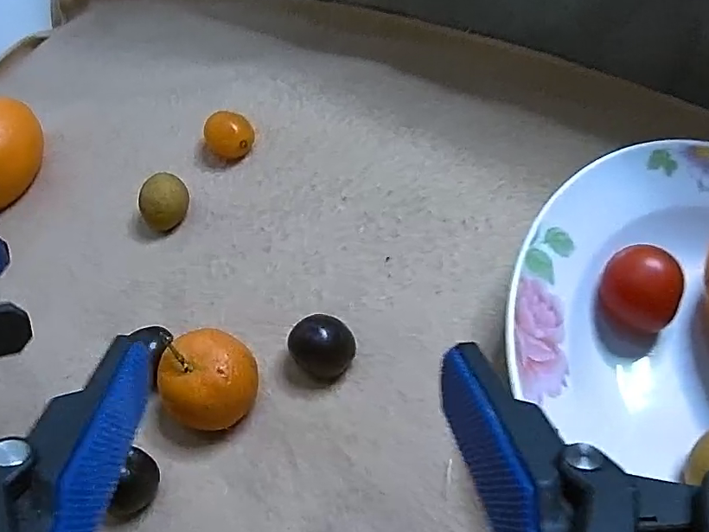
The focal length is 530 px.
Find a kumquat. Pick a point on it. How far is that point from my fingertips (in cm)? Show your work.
Where the fingertips would meet: pixel (293, 359), depth ≈ 12.9 cm
Kumquat: pixel (228, 135), depth ≈ 26.6 cm
Forward = object depth - fingertip depth = 26.6 - 12.9 = 13.7 cm
Right of the fingertips ≈ -3.2 cm
Down from the fingertips ≈ -7.5 cm
Straight-line distance = √(forward² + right² + down²) = √(13.7² + (-3.2)² + (-7.5)²) = 15.9 cm
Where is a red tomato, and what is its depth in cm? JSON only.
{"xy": [641, 289], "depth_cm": 15.4}
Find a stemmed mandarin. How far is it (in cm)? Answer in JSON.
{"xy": [209, 377], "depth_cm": 17.3}
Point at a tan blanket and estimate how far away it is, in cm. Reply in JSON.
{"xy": [373, 202], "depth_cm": 23.7}
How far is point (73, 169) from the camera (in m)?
0.305
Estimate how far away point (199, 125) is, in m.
0.297
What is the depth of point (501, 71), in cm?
25.7
